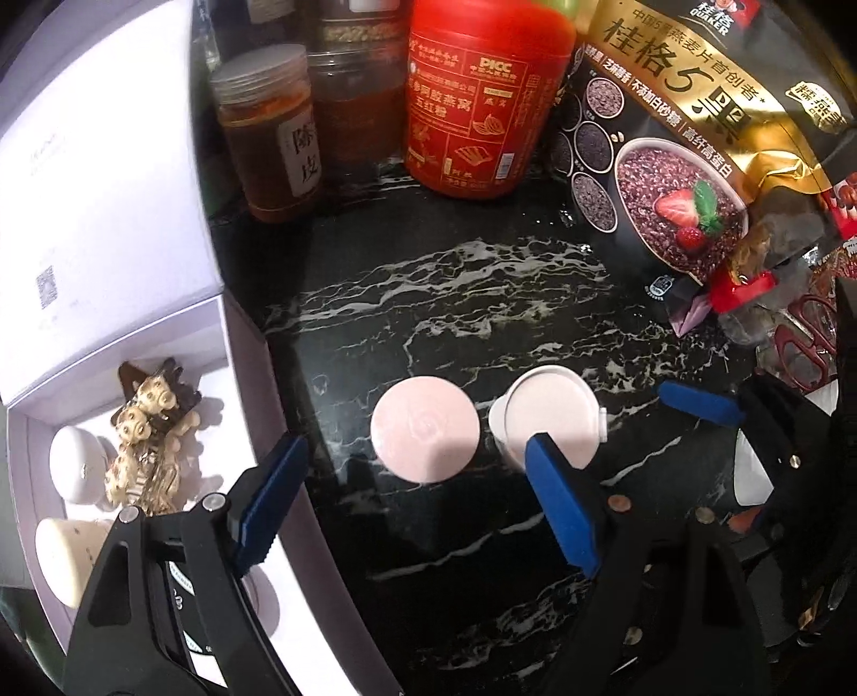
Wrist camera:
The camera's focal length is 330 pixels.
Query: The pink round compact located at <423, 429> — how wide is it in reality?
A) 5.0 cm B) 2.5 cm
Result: A
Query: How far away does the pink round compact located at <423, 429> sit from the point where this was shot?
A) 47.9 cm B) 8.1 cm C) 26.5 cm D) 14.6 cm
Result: D
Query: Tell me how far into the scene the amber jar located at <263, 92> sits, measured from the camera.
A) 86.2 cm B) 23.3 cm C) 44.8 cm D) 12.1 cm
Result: D
